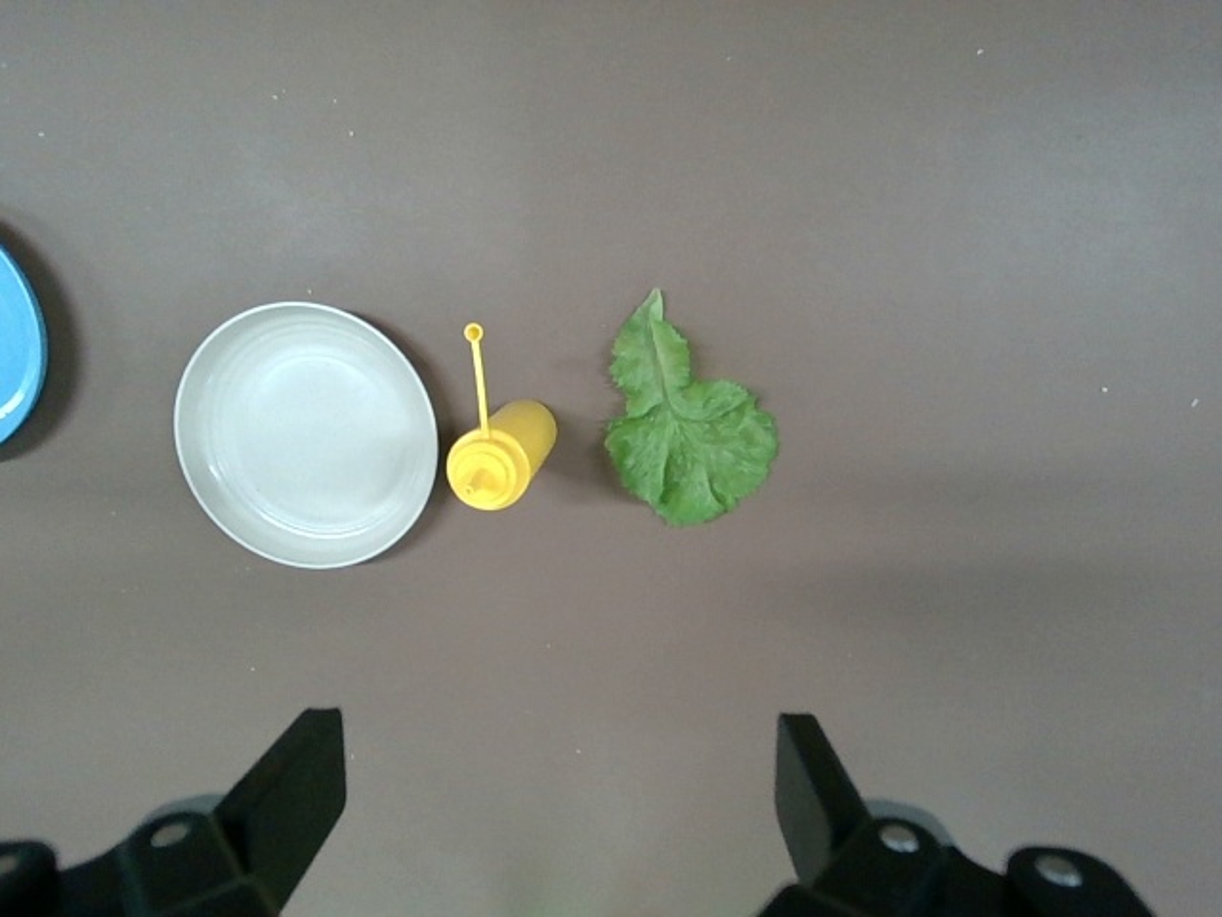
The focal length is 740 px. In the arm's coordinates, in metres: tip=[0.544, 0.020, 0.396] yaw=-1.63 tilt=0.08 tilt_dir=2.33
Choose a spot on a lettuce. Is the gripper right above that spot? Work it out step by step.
Lettuce: at (694, 444)
Where the gripper would land: (625, 453)
Gap right in the image ≈ 0.050 m
Gap up in the image ≈ 0.005 m
Image right, in the arm's axes = (cos(yaw), sin(yaw)) = (cos(-1.63), sin(-1.63)) = (-0.059, -0.998)
Image up, in the arm's axes = (-sin(yaw), cos(yaw)) = (0.998, -0.059)
Move = gap right × image right + gap up × image up = 0.050 × (-0.059, -0.998) + 0.005 × (0.998, -0.059) = (0.002, -0.050) m
Target = tip + move = (0.544, 0.020) + (0.002, -0.050) = (0.546, -0.030) m
Length of the move = √(0.002² + (-0.050)²) = 0.050 m
Lined up (within 0.02 m)? 0.050 ≥ 0.02, so no
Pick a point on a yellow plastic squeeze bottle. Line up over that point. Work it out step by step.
Yellow plastic squeeze bottle: at (493, 463)
Where the gripper would land: (625, 453)
Gap right in the image ≈ -0.068 m
Gap up in the image ≈ 0.017 m
Image right, in the arm's axes = (cos(yaw), sin(yaw)) = (cos(-1.63), sin(-1.63)) = (-0.059, -0.998)
Image up, in the arm's axes = (-sin(yaw), cos(yaw)) = (0.998, -0.059)
Move = gap right × image right + gap up × image up = -0.068 × (-0.059, -0.998) + 0.017 × (0.998, -0.059) = (0.021, 0.067) m
Target = tip + move = (0.544, 0.020) + (0.021, 0.067) = (0.565, 0.087) m
Length of the move = √(0.021² + 0.067²) = 0.070 m
Lined up to begin with (within 0.02 m)? 0.070 ≥ 0.02, so no
